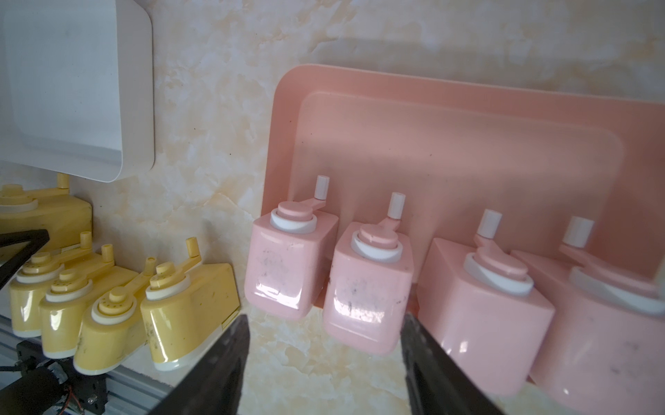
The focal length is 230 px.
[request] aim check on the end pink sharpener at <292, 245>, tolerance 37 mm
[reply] Yes.
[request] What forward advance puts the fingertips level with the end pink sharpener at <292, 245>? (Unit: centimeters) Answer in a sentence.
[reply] Measured along the approach axis, the fingertips are short of the end pink sharpener at <292, 245> by 6.6 cm.
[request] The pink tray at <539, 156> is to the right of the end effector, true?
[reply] Yes.
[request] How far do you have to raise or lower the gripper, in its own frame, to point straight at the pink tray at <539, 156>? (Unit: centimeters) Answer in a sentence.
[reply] In the end effector's frame, the vertical correction needed to align with the pink tray at <539, 156> is 3.5 cm up.
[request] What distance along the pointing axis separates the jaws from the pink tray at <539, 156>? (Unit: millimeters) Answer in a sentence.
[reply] In the gripper's forward direction, the gap from the tips to the pink tray at <539, 156> measures 114 mm.
